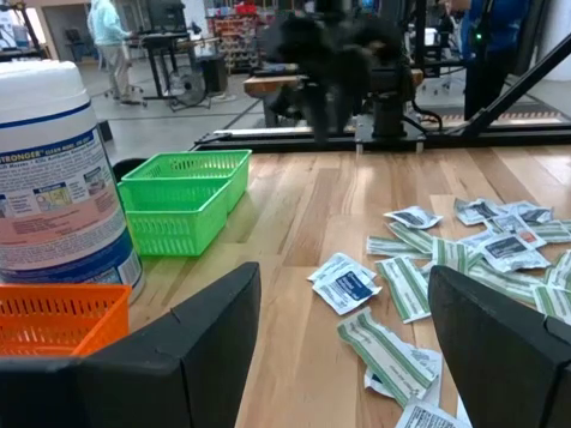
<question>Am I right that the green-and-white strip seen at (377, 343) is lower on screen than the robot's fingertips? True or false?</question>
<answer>True.</answer>
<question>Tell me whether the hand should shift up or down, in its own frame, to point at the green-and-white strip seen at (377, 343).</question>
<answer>You'd move down.</answer>
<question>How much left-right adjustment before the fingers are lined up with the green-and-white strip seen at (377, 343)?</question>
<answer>About 3.6cm to the right, I think.</answer>
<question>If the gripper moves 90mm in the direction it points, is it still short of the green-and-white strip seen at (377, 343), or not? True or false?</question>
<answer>true</answer>
